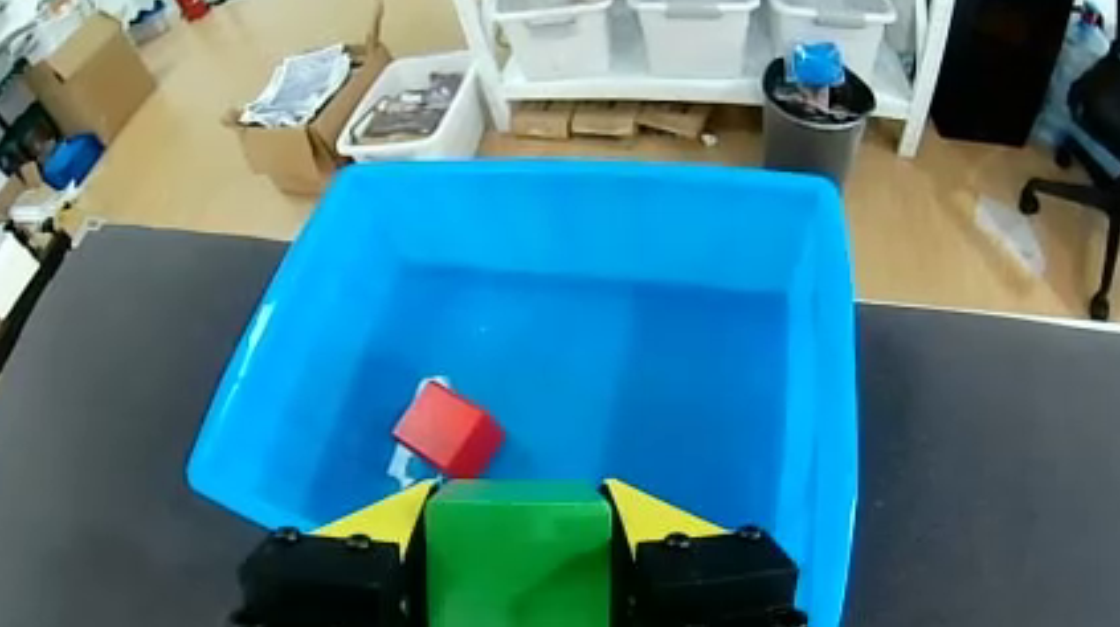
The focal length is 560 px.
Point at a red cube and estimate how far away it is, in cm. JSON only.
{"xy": [446, 432], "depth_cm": 20.9}
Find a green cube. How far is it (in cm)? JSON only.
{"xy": [517, 572], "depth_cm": 9.0}
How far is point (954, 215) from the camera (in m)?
1.064
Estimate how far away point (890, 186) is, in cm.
114.8
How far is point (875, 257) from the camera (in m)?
1.061
